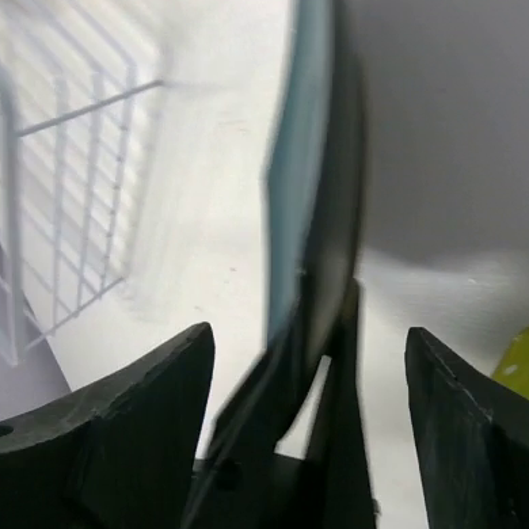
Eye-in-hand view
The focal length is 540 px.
Q: Please report the left/right offset of the dish rack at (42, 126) from the gripper. Give it in millimeters.
A: left by 157 millimeters
Q: What is the forward (approach-axis) distance from the jaw tips to the dish rack, in millimeters?
A: approximately 171 millimeters
